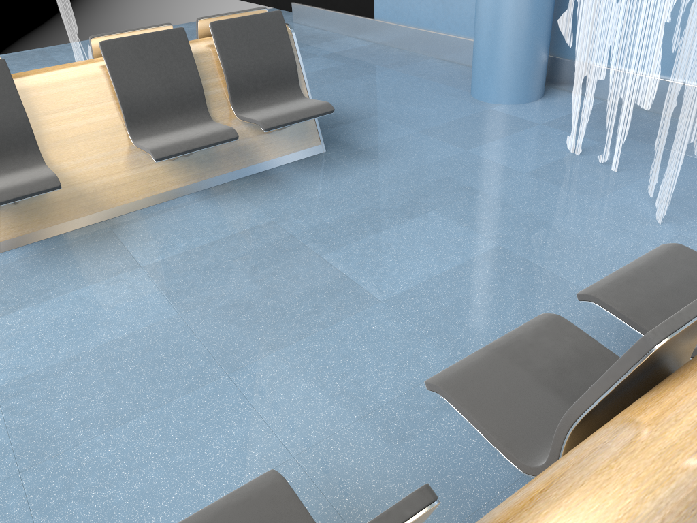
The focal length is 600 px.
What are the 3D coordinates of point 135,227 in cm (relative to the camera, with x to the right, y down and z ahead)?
(-118, -19, 334)

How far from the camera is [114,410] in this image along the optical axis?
2162 mm

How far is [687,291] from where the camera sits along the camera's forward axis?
1.92 m

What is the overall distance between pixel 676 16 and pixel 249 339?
368 centimetres

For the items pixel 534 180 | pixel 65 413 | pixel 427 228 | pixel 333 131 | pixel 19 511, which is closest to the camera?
pixel 19 511

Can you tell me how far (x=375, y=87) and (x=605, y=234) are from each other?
2.93 meters

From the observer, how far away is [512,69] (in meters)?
4.62

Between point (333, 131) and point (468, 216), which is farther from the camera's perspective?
point (333, 131)

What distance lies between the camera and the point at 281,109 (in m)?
3.71

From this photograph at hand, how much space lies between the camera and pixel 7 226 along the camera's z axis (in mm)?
3190

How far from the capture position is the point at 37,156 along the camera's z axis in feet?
10.5

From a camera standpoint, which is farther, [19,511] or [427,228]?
[427,228]

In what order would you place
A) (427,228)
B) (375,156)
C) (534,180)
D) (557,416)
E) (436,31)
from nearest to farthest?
(557,416) → (427,228) → (534,180) → (375,156) → (436,31)

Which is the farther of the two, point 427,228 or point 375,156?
point 375,156

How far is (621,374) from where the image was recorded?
3.51 ft

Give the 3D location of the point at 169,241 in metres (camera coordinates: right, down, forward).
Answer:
(-0.95, -0.11, 3.19)

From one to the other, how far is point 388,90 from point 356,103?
1.38 feet

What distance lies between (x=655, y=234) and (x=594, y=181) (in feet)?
2.10

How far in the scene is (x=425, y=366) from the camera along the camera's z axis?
7.45ft

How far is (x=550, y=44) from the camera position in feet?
16.3

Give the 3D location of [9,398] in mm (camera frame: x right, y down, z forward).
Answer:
(-1261, 510, 2243)

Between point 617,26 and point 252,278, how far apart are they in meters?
2.42

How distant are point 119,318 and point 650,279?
210 centimetres
